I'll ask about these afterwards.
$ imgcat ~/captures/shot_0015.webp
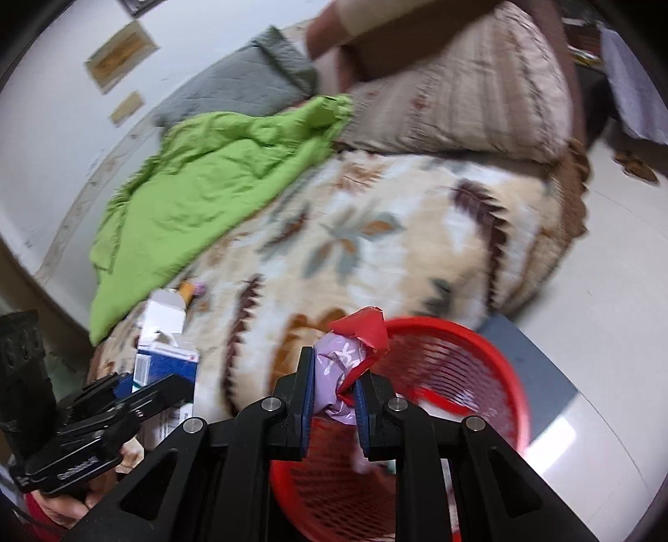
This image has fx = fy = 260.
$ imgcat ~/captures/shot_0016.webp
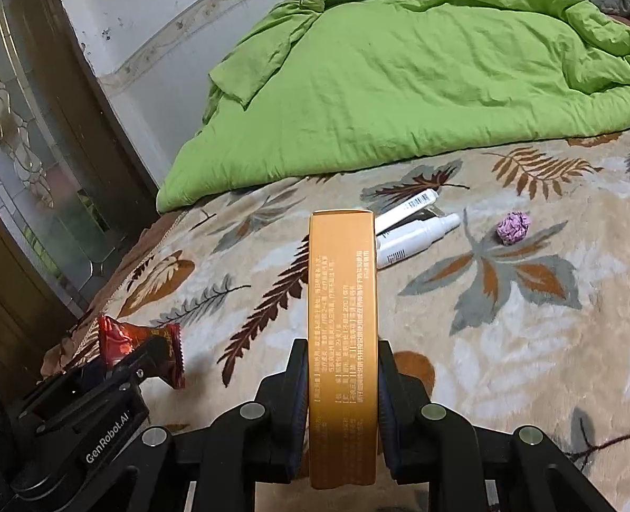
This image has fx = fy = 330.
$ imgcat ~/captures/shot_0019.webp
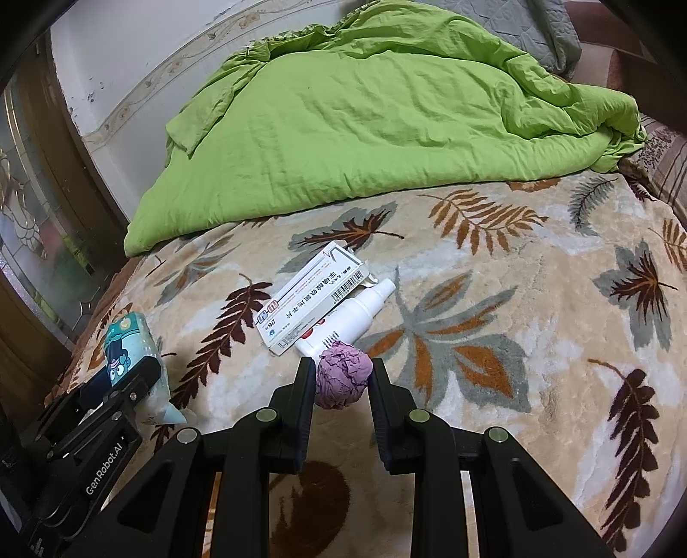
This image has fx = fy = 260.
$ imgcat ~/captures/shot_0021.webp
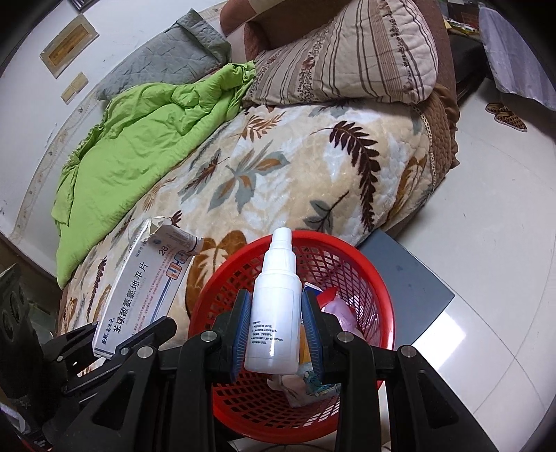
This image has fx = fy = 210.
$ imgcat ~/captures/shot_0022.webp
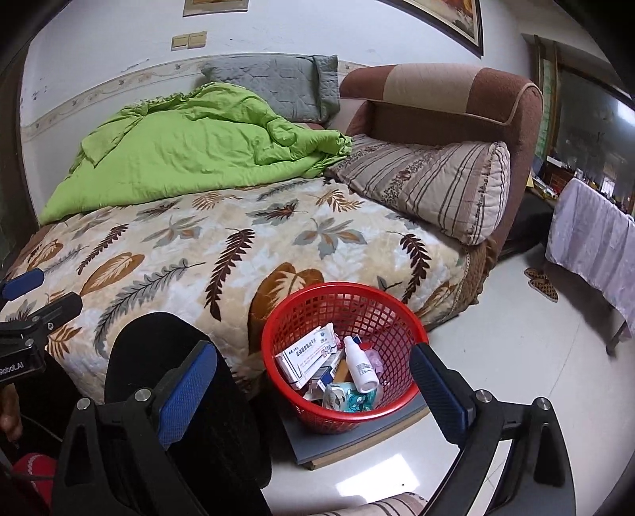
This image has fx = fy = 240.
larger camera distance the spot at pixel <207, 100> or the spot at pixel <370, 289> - the spot at pixel <207, 100>
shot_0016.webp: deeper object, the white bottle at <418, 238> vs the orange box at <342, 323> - the white bottle
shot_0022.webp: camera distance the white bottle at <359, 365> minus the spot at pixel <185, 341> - 8.0 centimeters
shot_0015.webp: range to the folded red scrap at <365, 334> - 10.3 centimeters
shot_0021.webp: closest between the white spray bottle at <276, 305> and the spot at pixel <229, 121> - the white spray bottle at <276, 305>
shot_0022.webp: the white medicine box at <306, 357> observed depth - 31.4 centimeters
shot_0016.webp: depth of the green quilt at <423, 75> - 49.1 centimeters
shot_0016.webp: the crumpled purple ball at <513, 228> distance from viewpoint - 25.3 centimeters
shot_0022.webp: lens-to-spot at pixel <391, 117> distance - 83.5 centimeters
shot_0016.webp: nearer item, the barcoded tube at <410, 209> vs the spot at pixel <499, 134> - the barcoded tube at <410, 209>
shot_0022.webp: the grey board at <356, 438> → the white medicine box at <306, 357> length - 18.5 centimeters
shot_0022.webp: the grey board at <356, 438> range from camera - 33.9 centimeters
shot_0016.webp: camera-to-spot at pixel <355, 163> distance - 52.5 centimeters
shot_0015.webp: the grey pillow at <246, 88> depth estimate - 72.4 centimeters
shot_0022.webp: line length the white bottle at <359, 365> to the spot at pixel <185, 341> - 21.5 centimeters
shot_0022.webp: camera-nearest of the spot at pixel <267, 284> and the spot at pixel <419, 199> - the spot at pixel <267, 284>
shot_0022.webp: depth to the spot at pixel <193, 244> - 44.8 centimeters
